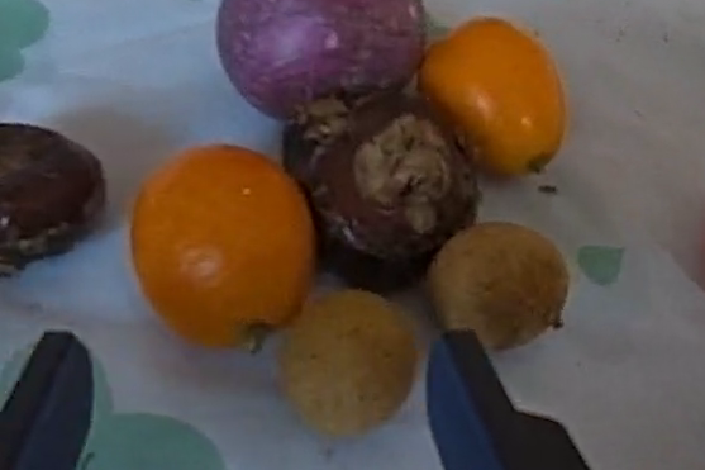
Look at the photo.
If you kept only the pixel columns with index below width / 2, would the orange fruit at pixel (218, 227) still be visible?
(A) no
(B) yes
(B) yes

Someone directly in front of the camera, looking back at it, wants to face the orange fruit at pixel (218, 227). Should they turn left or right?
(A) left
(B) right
(B) right

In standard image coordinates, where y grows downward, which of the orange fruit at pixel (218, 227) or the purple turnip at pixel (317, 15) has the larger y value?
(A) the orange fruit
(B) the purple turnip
(A) the orange fruit

